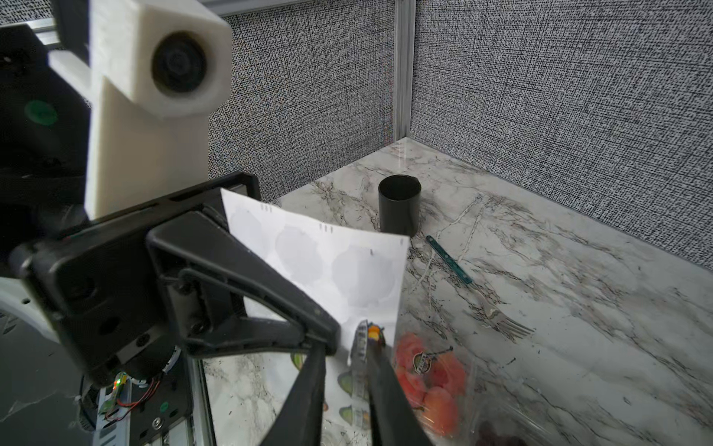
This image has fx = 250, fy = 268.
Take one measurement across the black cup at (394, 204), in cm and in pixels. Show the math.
True size ≈ 7.6 cm
Edge pixels: (378, 203), (419, 206)
Apparent size = √((419 − 378)² + (206 − 203)²) = 41 px
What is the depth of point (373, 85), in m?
0.772
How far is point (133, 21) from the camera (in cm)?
6.3
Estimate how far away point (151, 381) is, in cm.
36.8
